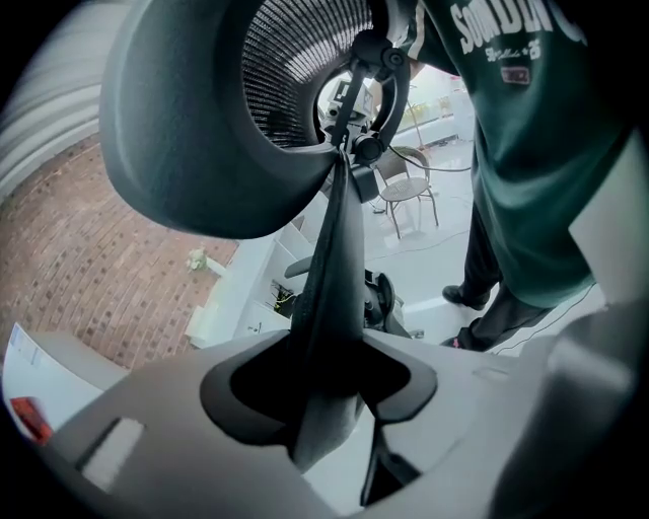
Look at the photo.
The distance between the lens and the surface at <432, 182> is 1.6m.
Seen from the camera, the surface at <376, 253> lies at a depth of 1.4m.
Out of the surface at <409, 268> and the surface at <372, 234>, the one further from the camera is the surface at <372, 234>.
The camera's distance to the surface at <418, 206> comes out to 1.5m.
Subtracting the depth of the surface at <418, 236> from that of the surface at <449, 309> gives -0.5m.
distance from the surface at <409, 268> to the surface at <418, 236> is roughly 0.4m
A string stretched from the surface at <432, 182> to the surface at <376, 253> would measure 1.3m.
